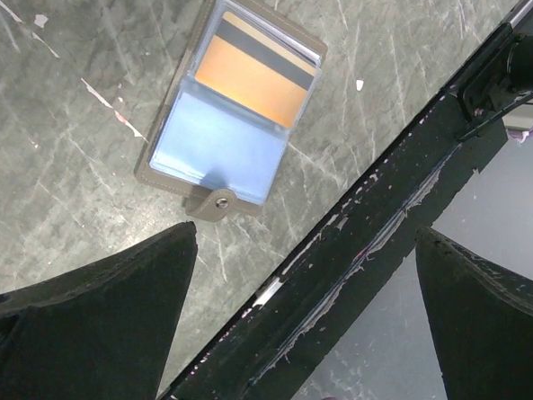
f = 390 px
Along its longest axis, the gold credit card measures 8.4 cm.
The range from the camera to the gold credit card is 29.2 cm.
The true width of the gold credit card is 5.4 cm.
